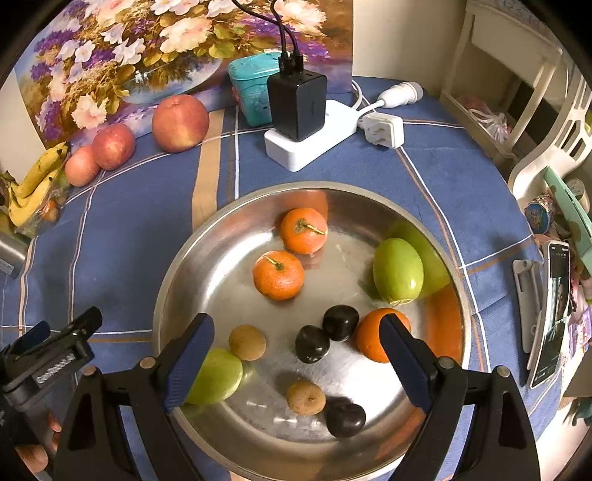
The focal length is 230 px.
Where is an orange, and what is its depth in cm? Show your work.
Location: (278, 274)
Endpoints: (255, 264), (301, 285)
Span in pixels = sqrt((301 - 255)^2 + (285 - 264)^2) = 51 px
True span ≈ 3.7 cm
Distance from the camera = focal length * true span / span in pixels = 230 * 3.7 / 51 = 16.7 cm
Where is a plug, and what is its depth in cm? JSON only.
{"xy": [383, 129], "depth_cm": 21.3}
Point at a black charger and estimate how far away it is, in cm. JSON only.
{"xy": [296, 91], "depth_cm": 15.0}
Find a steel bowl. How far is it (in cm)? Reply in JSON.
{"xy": [251, 433], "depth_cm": 12.9}
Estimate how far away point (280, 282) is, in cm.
15.4
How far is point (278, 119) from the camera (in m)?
0.193
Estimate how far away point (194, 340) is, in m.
0.084
